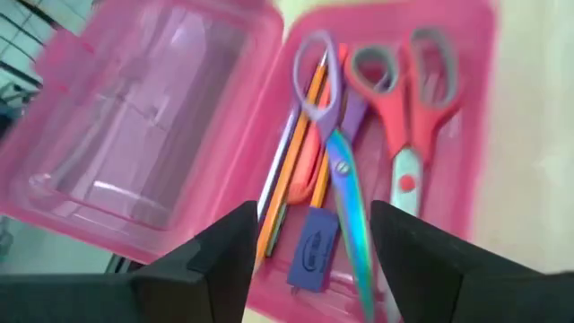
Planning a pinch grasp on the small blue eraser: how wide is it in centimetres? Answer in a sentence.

The width across the small blue eraser works out to 2cm.

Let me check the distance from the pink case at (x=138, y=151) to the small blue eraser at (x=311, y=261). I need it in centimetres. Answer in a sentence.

The vector from the pink case at (x=138, y=151) to the small blue eraser at (x=311, y=261) has a length of 16cm.

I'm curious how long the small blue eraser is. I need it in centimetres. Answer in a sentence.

Lengthwise, the small blue eraser comes in at around 5cm.

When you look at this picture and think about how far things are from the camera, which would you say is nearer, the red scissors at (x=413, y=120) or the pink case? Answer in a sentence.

Of the red scissors at (x=413, y=120) and the pink case, the lower depth value goes to the red scissors.

